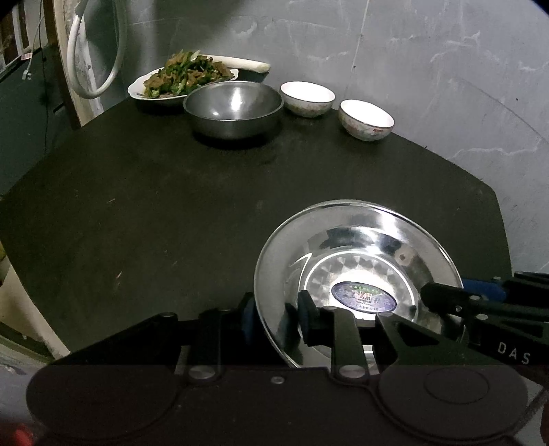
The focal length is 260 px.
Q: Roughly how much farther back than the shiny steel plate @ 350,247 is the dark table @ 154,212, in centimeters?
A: around 3.2 cm
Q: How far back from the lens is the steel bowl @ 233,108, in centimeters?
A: around 30.6 cm
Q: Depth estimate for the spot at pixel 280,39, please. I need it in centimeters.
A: around 32.8 cm
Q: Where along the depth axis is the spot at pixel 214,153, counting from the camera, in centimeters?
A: around 28.4 cm
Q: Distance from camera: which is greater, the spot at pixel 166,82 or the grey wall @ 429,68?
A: the spot at pixel 166,82
